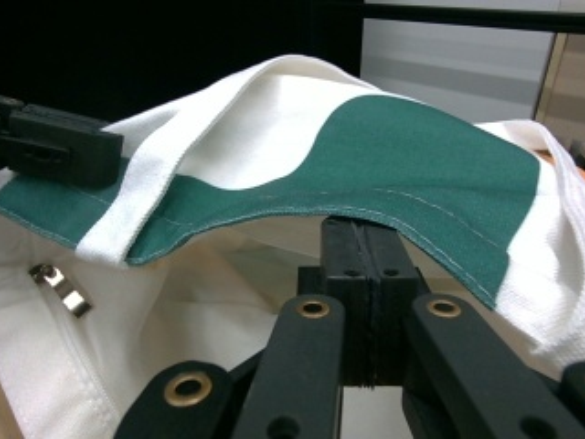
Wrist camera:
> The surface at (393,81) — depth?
roughly 159.3 cm
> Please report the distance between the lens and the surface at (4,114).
roughly 17.9 cm
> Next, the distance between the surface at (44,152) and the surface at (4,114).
roughly 3.2 cm
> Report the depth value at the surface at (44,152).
roughly 16.7 cm
